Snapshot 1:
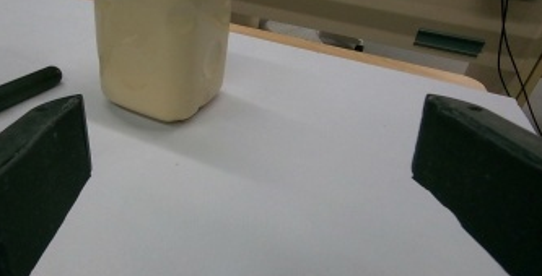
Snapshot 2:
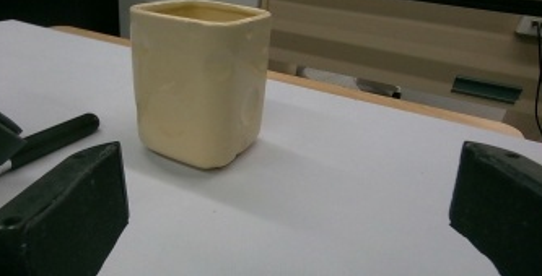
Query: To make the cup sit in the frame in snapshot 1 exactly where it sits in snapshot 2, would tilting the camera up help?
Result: Yes
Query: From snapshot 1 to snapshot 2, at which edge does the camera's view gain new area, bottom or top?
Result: Top
